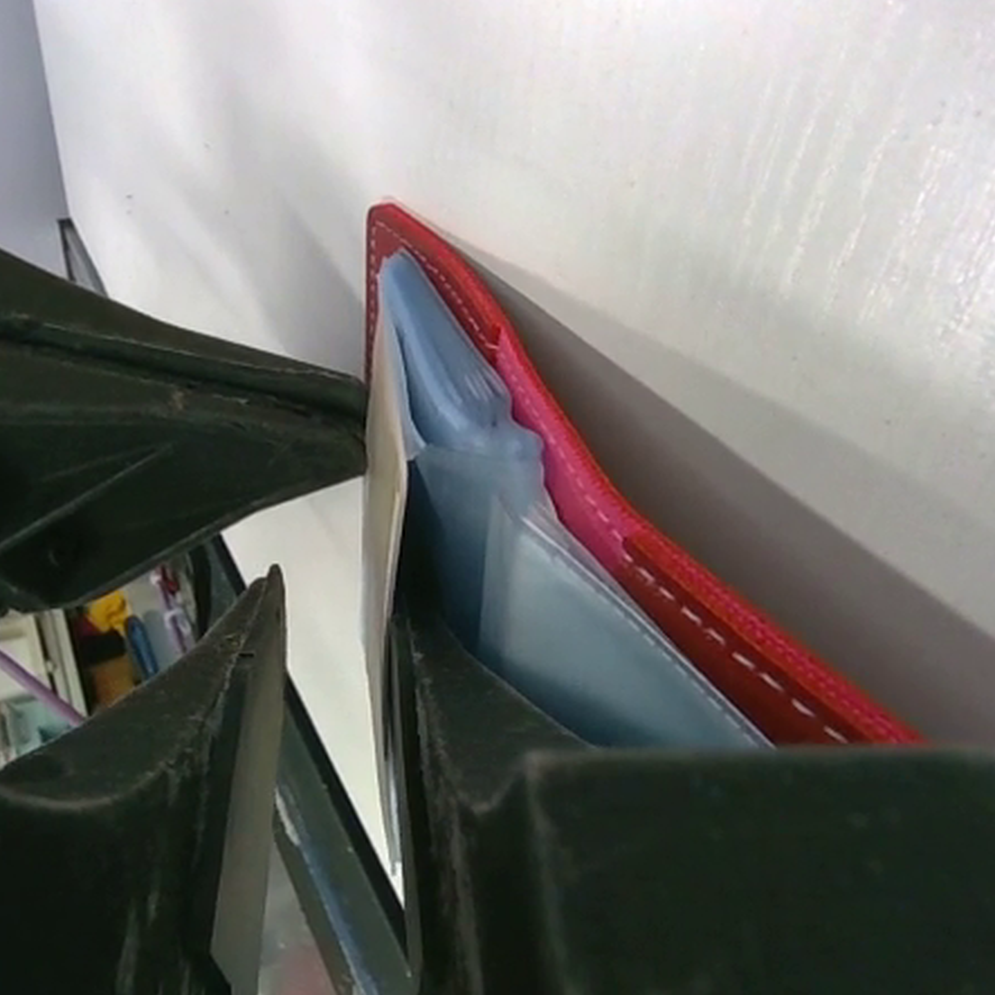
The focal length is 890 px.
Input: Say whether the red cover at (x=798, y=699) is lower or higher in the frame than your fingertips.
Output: The red cover at (x=798, y=699) is lower in the frame.
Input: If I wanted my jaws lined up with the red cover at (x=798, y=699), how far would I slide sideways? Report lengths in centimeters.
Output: Measured left/right from the fingertips, the red cover at (x=798, y=699) sits 4.6 centimeters right.
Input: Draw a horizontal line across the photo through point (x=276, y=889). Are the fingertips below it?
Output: No.
